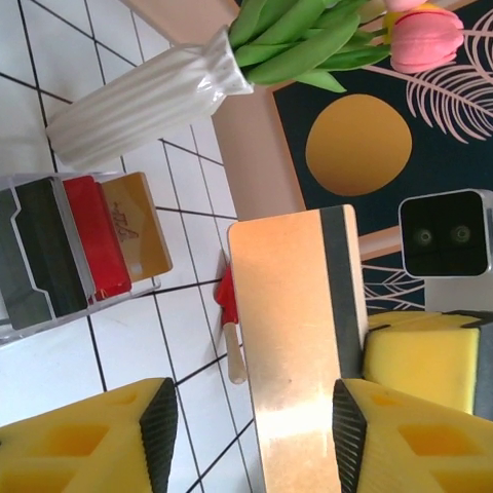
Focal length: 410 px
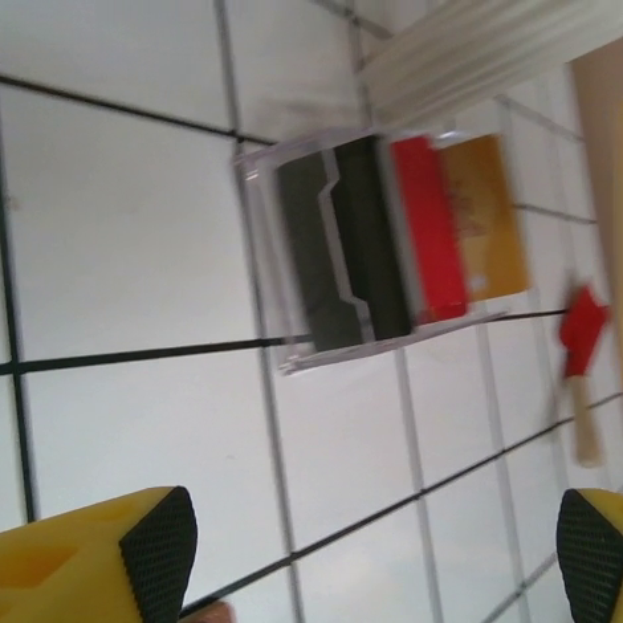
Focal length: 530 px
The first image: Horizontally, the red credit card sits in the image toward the left.
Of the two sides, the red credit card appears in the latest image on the right.
